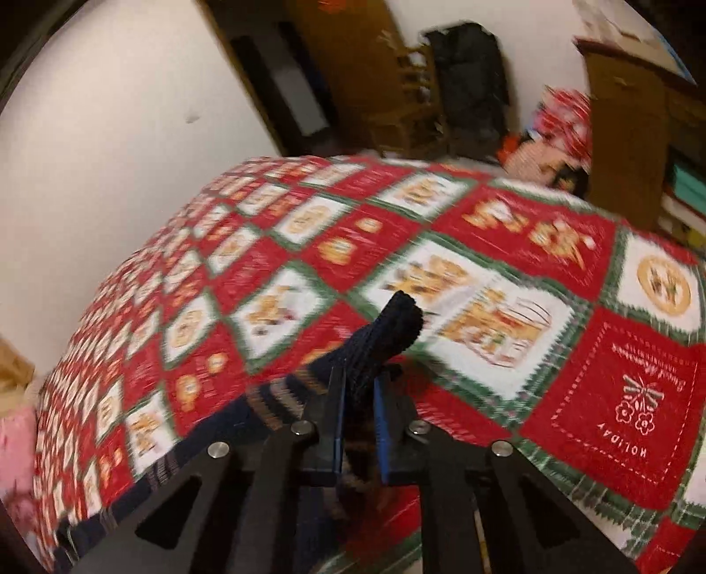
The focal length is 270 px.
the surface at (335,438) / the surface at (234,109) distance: 215.5 cm.
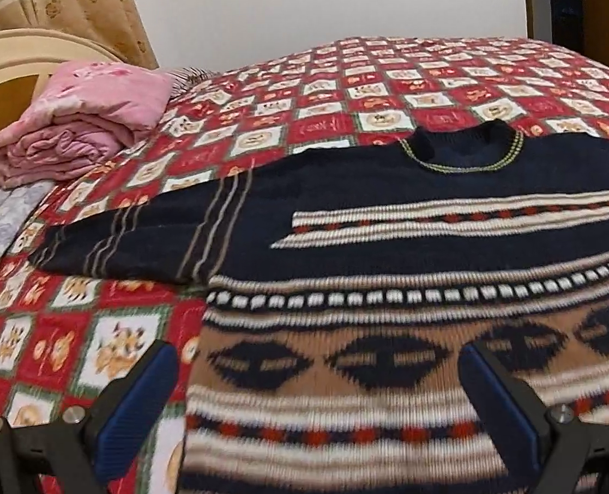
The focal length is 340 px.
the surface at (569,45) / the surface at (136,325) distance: 458.0 cm.
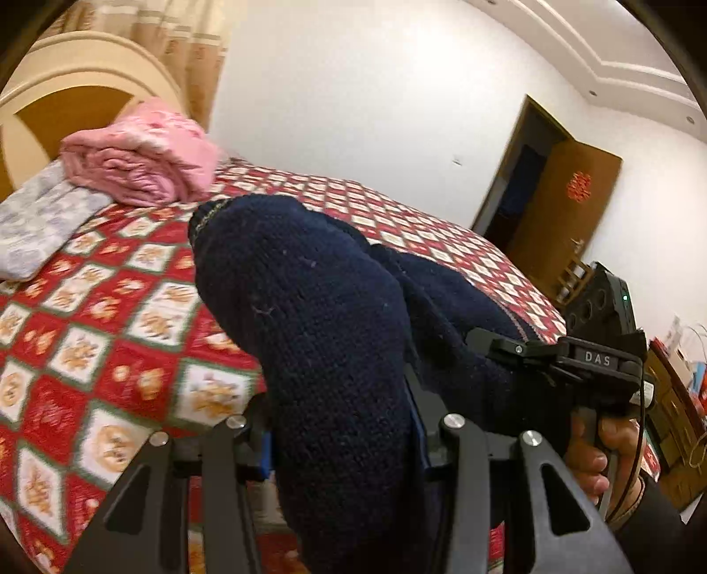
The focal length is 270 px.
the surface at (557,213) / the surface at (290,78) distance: 281.2 cm.
